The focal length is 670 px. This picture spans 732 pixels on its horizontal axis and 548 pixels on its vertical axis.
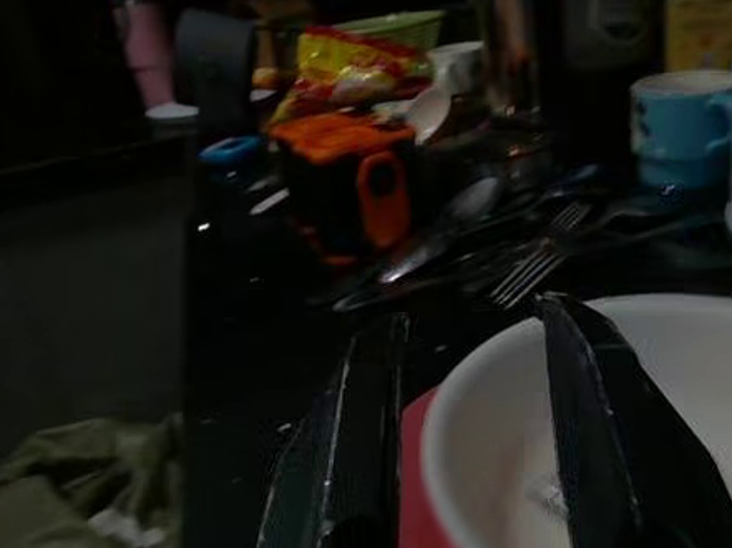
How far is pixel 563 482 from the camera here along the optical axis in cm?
8.7

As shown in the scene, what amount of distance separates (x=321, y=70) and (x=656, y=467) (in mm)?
860

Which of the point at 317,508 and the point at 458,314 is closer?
the point at 317,508

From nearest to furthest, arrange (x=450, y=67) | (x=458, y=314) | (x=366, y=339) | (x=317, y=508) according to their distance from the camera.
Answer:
(x=317, y=508) < (x=366, y=339) < (x=458, y=314) < (x=450, y=67)

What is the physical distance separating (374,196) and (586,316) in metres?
0.359

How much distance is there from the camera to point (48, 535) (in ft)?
2.905

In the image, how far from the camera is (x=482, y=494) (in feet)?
0.759

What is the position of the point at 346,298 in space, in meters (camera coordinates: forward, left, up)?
(0.455, 0.013, -0.015)

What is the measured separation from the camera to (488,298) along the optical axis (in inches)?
16.28

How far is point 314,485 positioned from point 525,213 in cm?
45.9

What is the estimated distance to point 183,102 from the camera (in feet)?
3.006

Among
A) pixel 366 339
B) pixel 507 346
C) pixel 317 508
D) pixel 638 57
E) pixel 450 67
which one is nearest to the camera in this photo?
pixel 317 508

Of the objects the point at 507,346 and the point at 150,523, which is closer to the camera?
the point at 507,346

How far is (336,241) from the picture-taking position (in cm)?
47.3

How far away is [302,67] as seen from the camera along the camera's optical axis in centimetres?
87.7

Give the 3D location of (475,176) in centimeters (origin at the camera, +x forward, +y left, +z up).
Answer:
(52.0, -8.6, 7.6)

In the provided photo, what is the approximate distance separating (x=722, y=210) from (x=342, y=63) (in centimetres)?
55.9

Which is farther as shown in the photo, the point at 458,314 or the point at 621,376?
the point at 458,314

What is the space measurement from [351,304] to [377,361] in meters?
0.356

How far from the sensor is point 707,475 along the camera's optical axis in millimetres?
71

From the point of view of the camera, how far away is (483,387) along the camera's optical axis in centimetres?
25.4

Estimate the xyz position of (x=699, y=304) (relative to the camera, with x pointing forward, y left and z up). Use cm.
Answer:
(26.6, -13.6, -1.3)

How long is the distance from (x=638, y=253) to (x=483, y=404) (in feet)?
0.759
